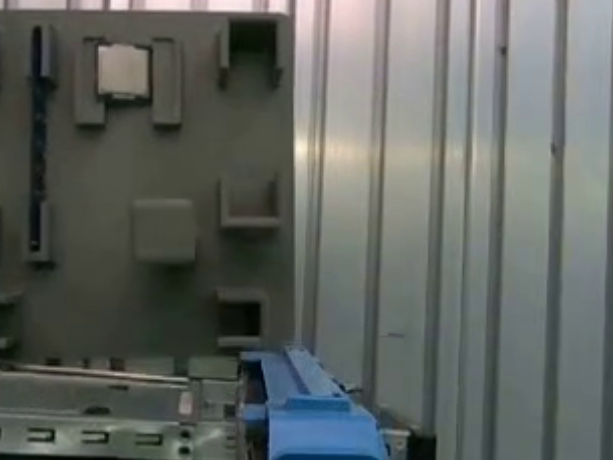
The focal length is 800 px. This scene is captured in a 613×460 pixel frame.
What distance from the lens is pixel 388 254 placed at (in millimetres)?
520

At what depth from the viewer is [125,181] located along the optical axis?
0.492 metres

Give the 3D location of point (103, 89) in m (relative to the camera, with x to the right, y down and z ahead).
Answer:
(-0.124, -0.086, 0.484)

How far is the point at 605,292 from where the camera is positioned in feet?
1.759

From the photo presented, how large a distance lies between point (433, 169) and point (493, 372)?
137 mm

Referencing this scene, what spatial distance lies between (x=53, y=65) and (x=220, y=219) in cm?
13.9

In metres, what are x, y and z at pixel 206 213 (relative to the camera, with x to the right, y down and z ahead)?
(-0.063, -0.010, 0.496)

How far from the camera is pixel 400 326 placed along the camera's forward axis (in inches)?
20.35

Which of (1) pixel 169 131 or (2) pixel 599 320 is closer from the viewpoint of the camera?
(1) pixel 169 131

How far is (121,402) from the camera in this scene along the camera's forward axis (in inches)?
14.41

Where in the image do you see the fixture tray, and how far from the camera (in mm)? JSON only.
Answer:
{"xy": [129, 177], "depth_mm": 493}

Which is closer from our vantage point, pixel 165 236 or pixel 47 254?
pixel 165 236

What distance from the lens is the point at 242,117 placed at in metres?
0.504

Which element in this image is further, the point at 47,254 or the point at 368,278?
the point at 368,278

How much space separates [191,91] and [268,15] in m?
0.070

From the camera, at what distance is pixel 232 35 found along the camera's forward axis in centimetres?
48.5

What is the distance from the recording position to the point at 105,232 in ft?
1.605

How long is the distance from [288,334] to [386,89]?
172 mm
